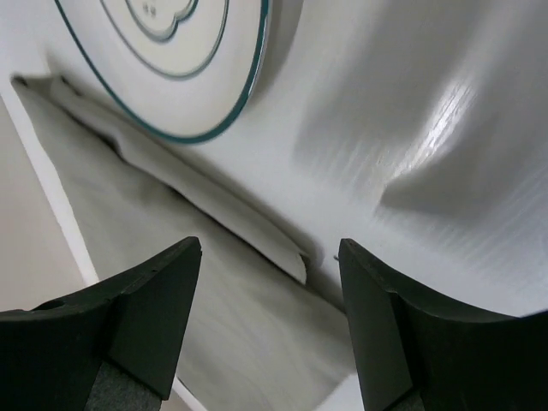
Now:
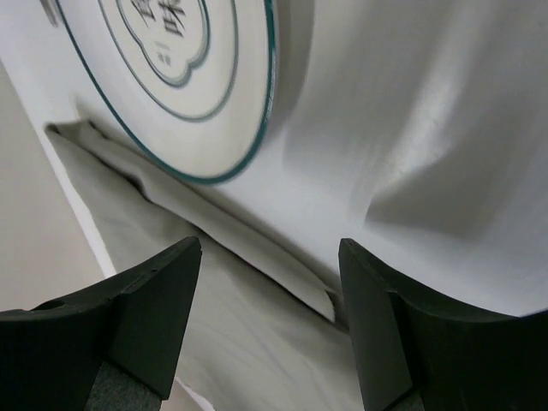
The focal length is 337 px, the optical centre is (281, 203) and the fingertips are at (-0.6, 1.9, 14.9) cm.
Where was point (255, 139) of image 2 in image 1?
[238, 101]
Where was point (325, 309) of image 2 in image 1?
[298, 272]
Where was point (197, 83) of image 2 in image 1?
[182, 37]
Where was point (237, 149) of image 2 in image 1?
[220, 109]
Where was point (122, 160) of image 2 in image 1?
[98, 119]
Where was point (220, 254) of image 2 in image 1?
[196, 217]
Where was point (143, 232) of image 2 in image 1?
[117, 194]
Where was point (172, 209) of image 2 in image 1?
[149, 171]
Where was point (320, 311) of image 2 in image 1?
[292, 273]
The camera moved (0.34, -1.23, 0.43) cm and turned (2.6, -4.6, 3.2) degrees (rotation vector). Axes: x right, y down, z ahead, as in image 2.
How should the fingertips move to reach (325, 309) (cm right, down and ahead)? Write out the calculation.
Same point in image 1: (298, 272)
Lens distortion: small
Without the rotation = (298, 272) rotated by (-2.6, 4.6, -3.2) degrees = (330, 287)
Shift in y = 287 − 309 = -22 px
Pixels from centre = 287 − 203 = 84 px
Depth = (focal length × move down − pixels from centre × move ahead) ÷ shift = (337 × (-1.23) − 84 × 0.43) ÷ (-22) = (-414.51 − 36.12) ÷ (-22) = -450.63 ÷ (-22) = 20.5 cm
Right of the camera = (x − centre x) × depth ÷ focal length = (325 − 281) × 20.5 ÷ 337 = 2.7 cm
Down from the camera = (y − centre y) × depth ÷ focal length = (309 − 203) × 20.5 ÷ 337 = 6.4 cm
Offset = (right, down, depth) − fingertips = (2.7, 6.4, 20.5) − (-0.6, 1.9, 14.9) = (3.3, 4.5, 5.6) cm
Between the fingers? no
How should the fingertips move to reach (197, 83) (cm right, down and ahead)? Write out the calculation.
Same point in image 1: (182, 37)
Lens distortion: small
Without the rotation = (182, 37) rotated by (-2.6, 4.6, -3.2) degrees = (204, 64)
Shift in y = 64 − 83 = -19 px
Pixels from centre = 64 − 203 = -139 px
Depth = (focal length × move down − pixels from centre × move ahead) ÷ shift = (337 × (-1.23) − (-139) × 0.43) ÷ (-19) = (-414.51 − (-59.77)) ÷ (-19) = -354.74 ÷ (-19) = 18.7 cm
Right of the camera = (x − centre x) × depth ÷ focal length = (197 − 281) × 18.7 ÷ 337 = -4.7 cm
Down from the camera = (y − centre y) × depth ÷ focal length = (83 − 203) × 18.7 ÷ 337 = -6.7 cm
Offset = (right, down, depth) − fingertips = (-4.7, -6.7, 18.7) − (-0.6, 1.9, 14.9) = (-4.1, -8.6, 3.8) cm
Between the fingers? no
